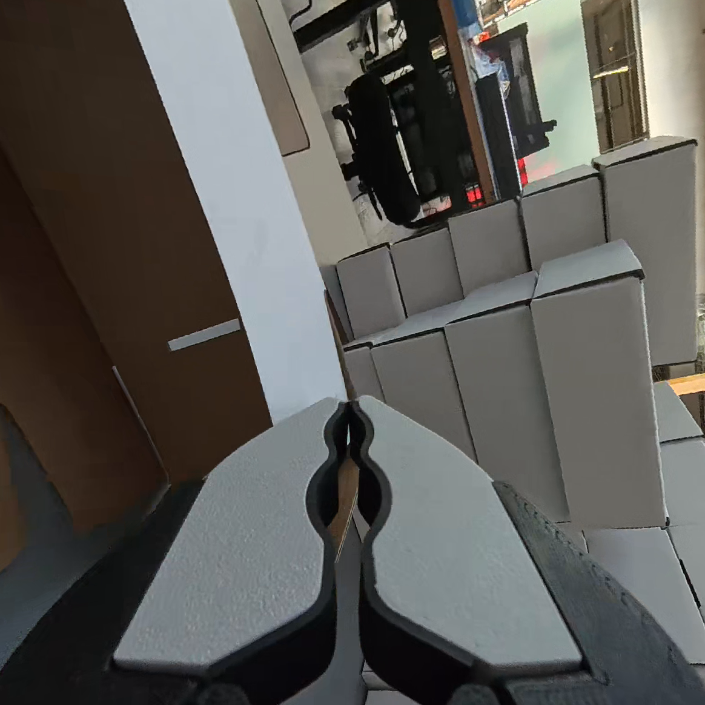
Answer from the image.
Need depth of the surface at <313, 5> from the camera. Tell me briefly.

The camera is 316.1 cm from the surface at <313, 5>.

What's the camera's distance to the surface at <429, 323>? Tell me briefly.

35.4 cm, roughly.

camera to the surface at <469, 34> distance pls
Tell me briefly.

I'd say 157.2 cm.

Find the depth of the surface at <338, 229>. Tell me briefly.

The camera is 50.4 cm from the surface at <338, 229>.

